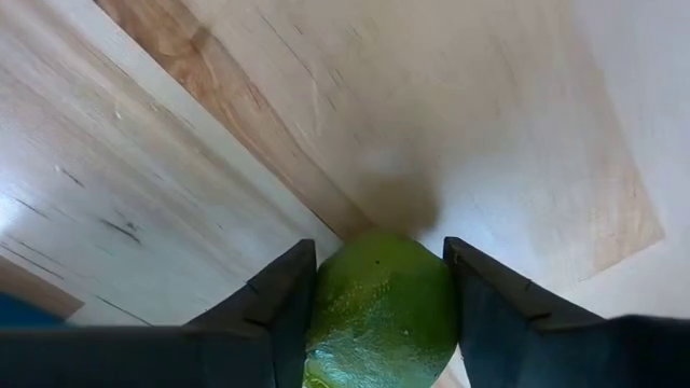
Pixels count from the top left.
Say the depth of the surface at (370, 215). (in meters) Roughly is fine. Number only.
0.11
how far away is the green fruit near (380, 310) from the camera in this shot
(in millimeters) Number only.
86
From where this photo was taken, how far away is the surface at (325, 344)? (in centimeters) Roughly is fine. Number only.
9
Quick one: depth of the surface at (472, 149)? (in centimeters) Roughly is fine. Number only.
10
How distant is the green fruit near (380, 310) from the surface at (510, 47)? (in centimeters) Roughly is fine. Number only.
8
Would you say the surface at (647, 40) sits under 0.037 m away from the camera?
no
